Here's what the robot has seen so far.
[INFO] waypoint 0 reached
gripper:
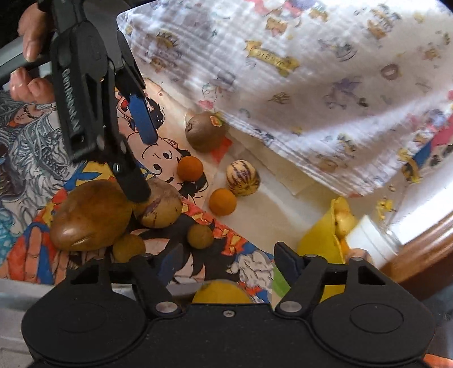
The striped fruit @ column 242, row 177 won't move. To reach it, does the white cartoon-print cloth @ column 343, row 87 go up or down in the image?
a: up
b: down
b

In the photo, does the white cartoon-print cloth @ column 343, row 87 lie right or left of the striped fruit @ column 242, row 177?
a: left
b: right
b

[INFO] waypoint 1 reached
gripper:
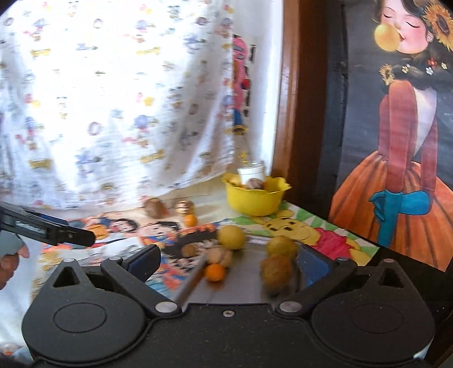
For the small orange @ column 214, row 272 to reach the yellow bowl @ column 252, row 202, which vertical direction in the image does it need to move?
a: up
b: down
a

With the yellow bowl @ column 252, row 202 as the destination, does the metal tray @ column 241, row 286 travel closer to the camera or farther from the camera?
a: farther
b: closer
a

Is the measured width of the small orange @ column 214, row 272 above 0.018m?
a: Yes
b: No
a

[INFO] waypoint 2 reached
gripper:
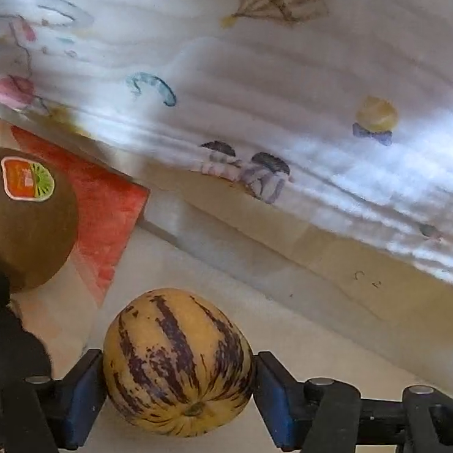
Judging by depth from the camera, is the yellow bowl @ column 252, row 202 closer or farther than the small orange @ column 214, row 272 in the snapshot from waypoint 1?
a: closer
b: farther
b

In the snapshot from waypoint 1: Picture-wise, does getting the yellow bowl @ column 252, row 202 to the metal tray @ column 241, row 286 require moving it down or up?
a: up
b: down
b

